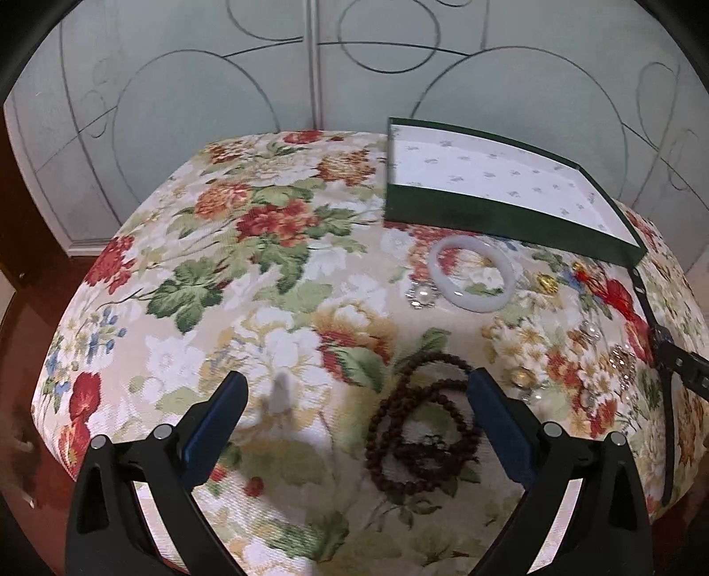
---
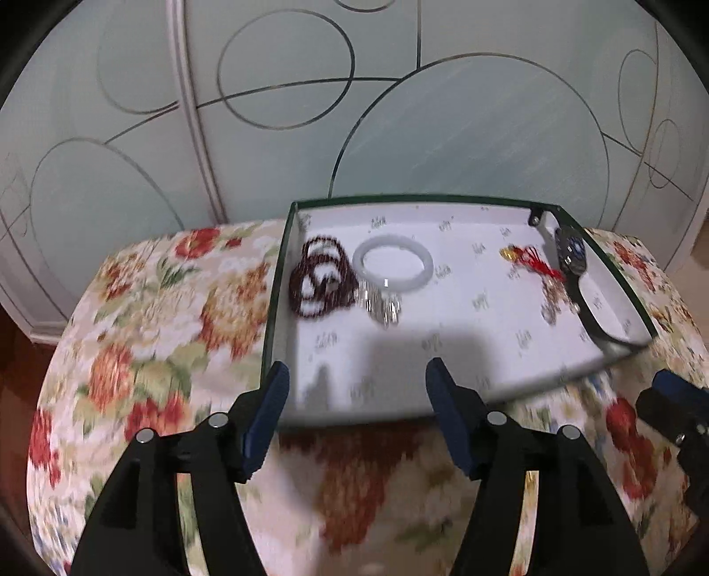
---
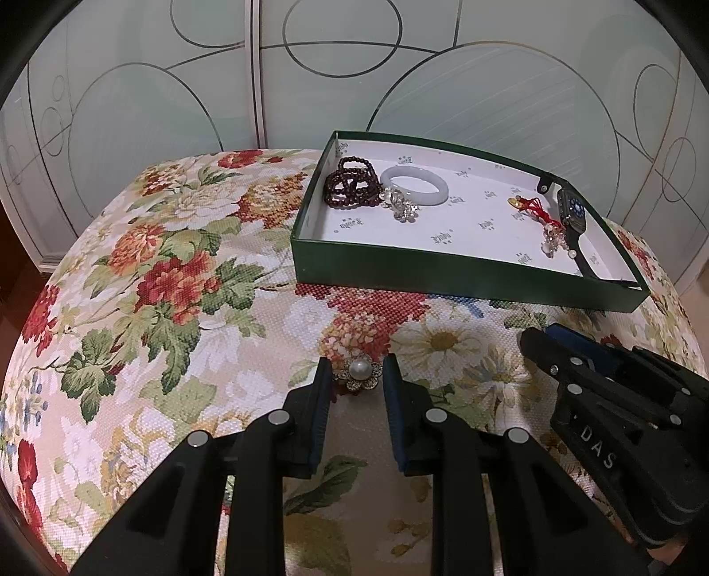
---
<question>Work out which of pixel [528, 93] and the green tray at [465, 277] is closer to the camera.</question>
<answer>green tray at [465, 277]</answer>
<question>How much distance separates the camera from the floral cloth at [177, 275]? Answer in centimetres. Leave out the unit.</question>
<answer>16.5</answer>
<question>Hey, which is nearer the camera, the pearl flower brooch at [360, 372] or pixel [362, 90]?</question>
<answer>pearl flower brooch at [360, 372]</answer>
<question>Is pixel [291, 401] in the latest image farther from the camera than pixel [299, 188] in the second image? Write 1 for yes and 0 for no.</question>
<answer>0</answer>
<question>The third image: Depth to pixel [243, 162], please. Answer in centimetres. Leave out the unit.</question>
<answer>28.5</answer>
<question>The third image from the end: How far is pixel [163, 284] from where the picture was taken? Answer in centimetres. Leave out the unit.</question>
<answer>18.0</answer>
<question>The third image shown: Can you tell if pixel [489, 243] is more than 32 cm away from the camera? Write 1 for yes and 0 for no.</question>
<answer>0</answer>
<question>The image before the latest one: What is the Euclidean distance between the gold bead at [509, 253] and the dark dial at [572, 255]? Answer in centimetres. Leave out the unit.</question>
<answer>6.9</answer>
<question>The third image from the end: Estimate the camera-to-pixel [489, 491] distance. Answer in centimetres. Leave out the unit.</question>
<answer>10.0</answer>
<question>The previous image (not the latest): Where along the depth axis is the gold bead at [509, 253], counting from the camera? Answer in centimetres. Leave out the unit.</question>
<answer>24.2</answer>
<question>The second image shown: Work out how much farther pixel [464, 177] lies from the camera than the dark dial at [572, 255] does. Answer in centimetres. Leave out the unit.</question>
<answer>10.4</answer>
